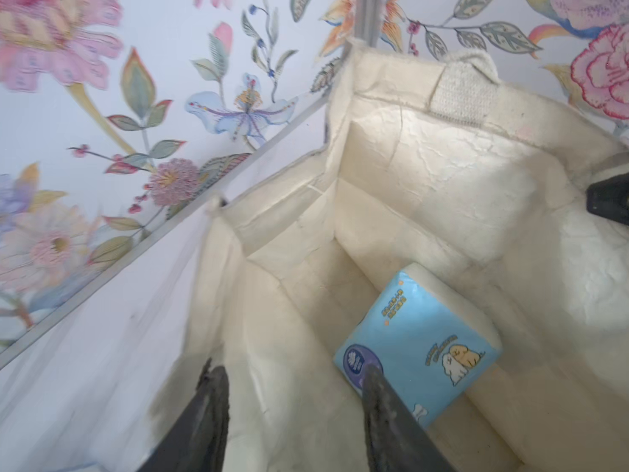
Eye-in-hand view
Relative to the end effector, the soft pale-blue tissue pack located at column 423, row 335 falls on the right.
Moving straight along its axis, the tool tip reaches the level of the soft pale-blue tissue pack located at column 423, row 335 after 13 centimeters.
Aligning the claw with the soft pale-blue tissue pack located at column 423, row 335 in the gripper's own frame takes 12 centimeters right and 12 centimeters down.
